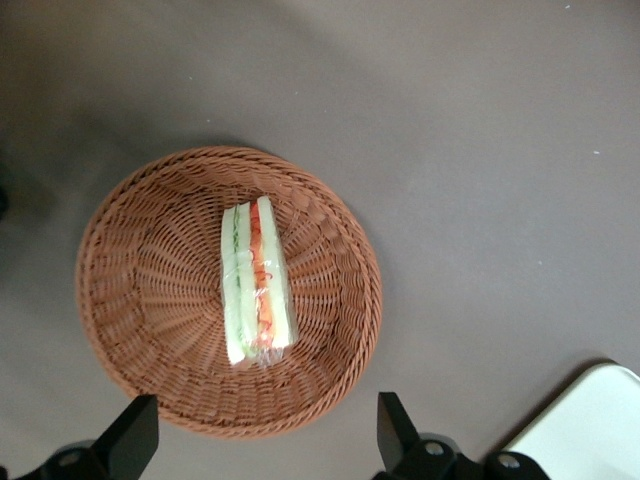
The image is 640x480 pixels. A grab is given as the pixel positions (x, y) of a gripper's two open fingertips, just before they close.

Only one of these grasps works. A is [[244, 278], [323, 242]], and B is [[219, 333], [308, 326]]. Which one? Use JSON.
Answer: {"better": "B", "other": "finger_hits_object"}

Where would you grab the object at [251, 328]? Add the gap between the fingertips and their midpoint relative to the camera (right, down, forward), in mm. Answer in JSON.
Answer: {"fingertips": [[210, 290], [293, 268]], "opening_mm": 75, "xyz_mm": [-60, 29, 329]}

